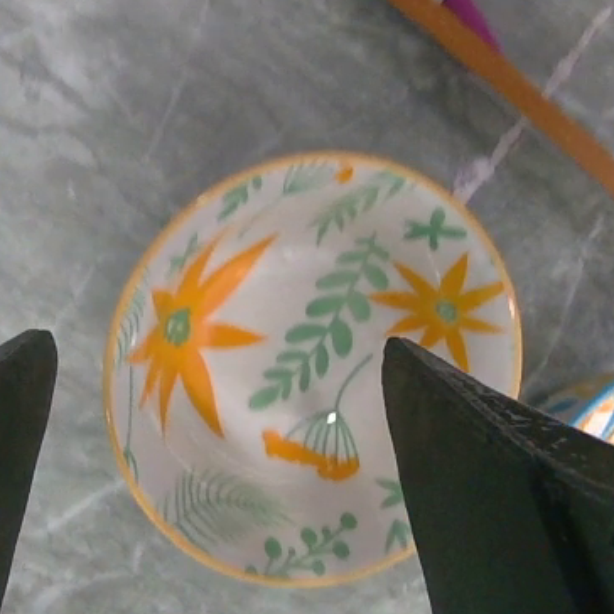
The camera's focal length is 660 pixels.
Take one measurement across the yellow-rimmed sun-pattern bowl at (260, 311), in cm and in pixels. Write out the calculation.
True span ≈ 12.0 cm
Opposite edges: (182, 547), (426, 179)
Span in the image = √((426 - 182)² + (547 - 179)²) = 442 px
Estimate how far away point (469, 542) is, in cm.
10.1
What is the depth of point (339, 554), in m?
0.192
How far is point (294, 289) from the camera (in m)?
0.222
